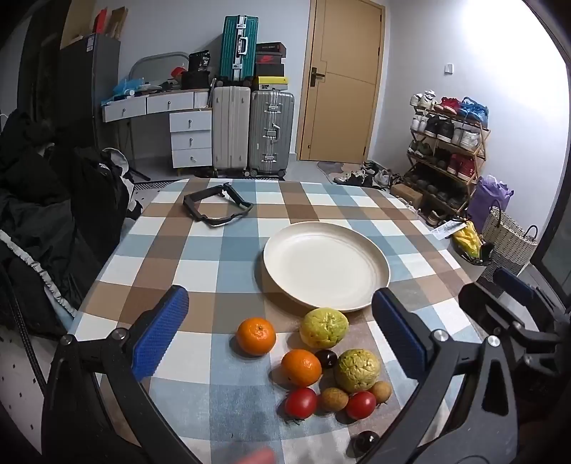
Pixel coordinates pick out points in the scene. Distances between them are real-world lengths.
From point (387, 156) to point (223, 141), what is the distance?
89.15 inches

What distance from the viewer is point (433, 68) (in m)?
1.58

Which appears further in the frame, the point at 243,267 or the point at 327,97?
the point at 327,97

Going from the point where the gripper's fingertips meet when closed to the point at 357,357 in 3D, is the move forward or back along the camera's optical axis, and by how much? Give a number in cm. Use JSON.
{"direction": "forward", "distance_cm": 7.9}

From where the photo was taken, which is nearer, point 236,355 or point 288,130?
point 236,355

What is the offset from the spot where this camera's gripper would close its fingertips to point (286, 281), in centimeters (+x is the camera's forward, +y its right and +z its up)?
(22.8, 1.2, -6.0)

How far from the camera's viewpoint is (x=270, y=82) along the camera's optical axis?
1.99 m

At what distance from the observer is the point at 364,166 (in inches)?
110.48

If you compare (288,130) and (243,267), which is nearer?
(243,267)

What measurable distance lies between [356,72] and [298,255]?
315.8 cm

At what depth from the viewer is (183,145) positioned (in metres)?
1.96

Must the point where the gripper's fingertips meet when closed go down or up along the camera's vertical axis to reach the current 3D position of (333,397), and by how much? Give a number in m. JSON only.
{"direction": "down", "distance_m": 0.153}

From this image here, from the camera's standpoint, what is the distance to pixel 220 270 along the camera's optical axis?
0.37 meters

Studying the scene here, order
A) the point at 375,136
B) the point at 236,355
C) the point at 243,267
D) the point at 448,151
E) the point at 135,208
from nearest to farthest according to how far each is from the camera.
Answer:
1. the point at 236,355
2. the point at 243,267
3. the point at 135,208
4. the point at 448,151
5. the point at 375,136

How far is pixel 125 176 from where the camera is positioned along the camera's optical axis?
888mm

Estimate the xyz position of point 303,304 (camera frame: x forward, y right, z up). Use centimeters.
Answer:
(29.3, 3.4, -11.2)

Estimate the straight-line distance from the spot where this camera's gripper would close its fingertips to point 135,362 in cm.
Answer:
9.3

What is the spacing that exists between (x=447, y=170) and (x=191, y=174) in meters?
2.52

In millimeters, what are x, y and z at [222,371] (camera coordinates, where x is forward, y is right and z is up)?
(220, -70, -180)

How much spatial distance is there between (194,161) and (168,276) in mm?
2013

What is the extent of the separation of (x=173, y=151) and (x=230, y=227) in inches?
75.67

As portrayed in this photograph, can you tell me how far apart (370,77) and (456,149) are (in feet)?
6.05

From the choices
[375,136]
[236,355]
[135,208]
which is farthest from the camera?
[375,136]

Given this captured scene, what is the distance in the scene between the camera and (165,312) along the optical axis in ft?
0.27

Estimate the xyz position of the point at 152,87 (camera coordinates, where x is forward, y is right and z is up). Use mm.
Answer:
(1664, -1309, 1421)

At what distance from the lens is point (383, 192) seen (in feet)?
2.52

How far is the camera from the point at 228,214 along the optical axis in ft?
1.74
